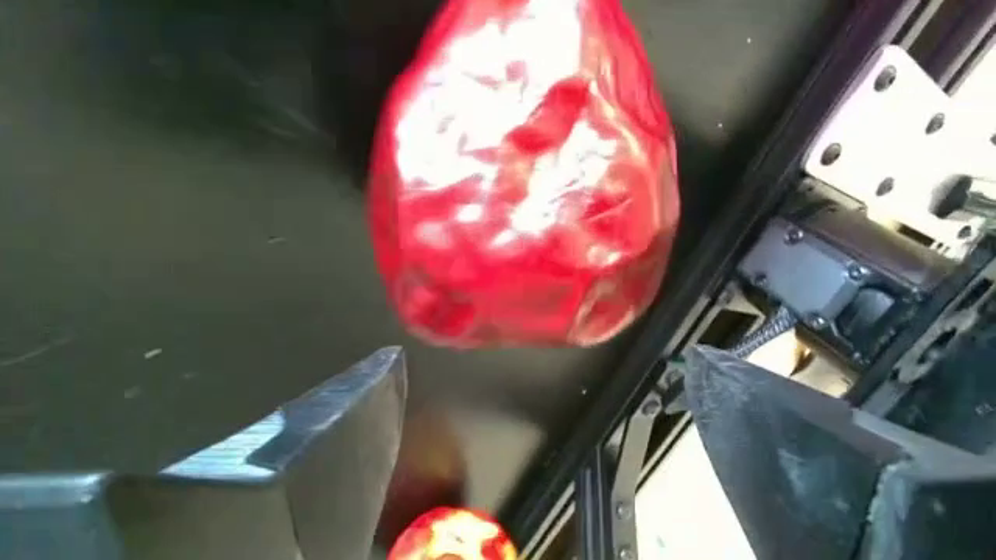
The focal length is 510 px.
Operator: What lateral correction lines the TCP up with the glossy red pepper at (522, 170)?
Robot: 8 millimetres to the left
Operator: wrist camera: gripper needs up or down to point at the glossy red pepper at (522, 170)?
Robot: up
